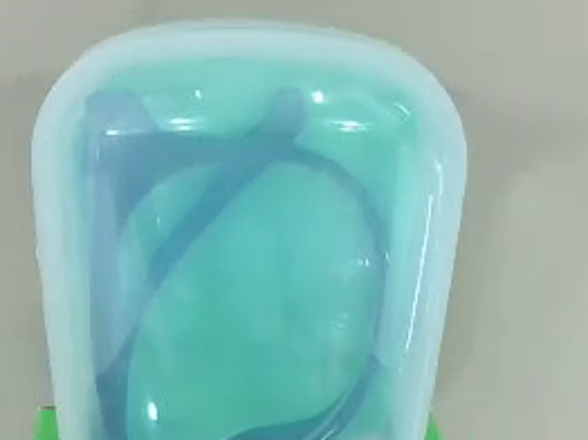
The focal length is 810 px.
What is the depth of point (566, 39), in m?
0.18
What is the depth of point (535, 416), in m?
0.23
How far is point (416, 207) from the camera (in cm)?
10.9
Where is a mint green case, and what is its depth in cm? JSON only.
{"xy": [252, 180], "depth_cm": 10.7}
